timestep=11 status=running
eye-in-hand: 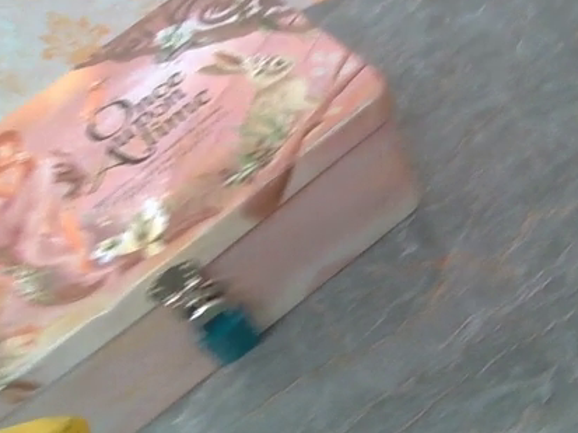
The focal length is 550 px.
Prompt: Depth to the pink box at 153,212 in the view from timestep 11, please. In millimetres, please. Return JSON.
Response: {"value_mm": 242}

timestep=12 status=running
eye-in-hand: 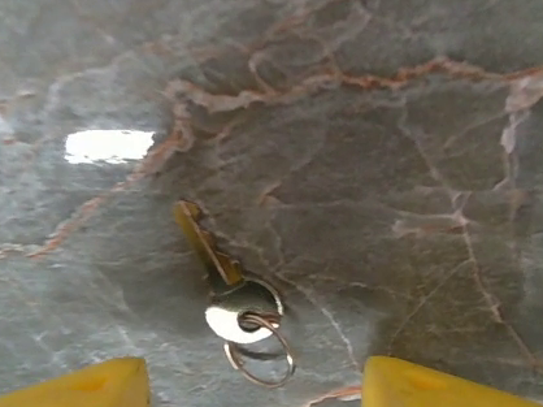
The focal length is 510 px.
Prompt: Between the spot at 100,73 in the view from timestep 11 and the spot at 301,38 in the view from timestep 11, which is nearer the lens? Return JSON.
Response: {"value": "spot at 301,38 in the view from timestep 11"}

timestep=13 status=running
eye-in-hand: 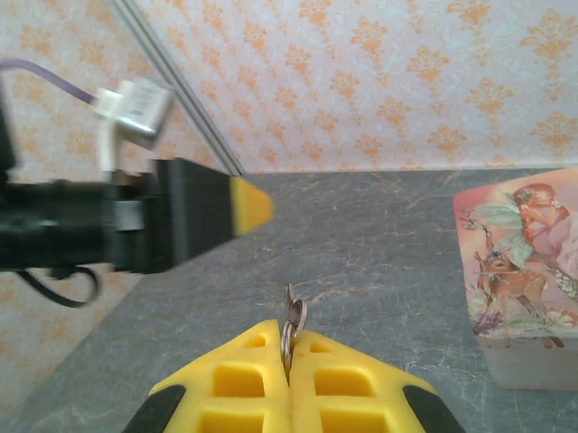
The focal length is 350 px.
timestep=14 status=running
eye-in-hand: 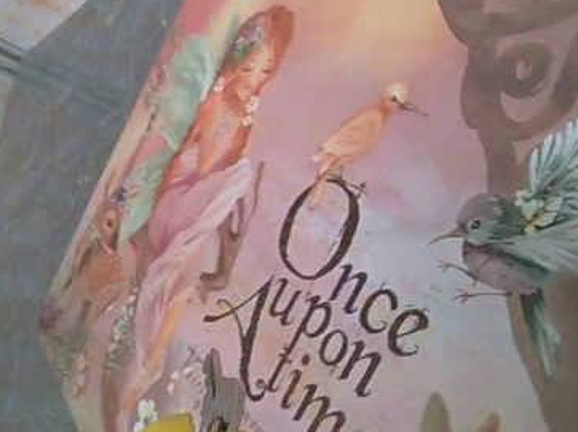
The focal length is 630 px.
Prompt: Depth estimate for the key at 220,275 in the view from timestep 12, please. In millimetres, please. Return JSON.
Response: {"value_mm": 93}

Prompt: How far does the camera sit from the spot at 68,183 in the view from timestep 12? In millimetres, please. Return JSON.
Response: {"value_mm": 89}

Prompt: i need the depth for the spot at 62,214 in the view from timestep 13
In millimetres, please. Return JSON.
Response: {"value_mm": 212}

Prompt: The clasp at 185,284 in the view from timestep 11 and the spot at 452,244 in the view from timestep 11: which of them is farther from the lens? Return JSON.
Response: {"value": "spot at 452,244 in the view from timestep 11"}

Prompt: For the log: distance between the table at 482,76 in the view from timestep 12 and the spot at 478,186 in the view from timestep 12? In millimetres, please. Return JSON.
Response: {"value_mm": 17}

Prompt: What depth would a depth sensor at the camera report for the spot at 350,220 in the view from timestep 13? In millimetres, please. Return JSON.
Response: {"value_mm": 574}

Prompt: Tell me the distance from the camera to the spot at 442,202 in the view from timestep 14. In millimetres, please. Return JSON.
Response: {"value_mm": 136}

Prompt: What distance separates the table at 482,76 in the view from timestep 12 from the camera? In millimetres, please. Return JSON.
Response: {"value_mm": 67}

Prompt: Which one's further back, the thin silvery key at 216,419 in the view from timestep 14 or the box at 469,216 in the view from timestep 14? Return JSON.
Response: {"value": "box"}

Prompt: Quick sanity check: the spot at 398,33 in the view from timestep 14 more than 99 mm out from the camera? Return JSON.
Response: {"value": true}

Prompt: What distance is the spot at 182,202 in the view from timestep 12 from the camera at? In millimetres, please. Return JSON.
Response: {"value_mm": 86}

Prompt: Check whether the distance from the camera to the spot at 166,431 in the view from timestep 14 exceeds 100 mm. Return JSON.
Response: {"value": false}

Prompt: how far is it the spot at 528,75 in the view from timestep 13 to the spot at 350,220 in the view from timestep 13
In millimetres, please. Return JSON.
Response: {"value_mm": 304}

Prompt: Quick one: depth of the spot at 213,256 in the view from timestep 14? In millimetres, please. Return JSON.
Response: {"value_mm": 191}

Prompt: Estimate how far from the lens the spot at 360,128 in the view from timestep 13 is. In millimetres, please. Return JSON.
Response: {"value_mm": 638}

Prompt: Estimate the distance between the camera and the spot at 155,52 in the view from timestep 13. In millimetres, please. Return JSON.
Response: {"value_mm": 788}

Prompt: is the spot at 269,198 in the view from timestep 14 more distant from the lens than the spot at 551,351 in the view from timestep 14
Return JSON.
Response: {"value": true}

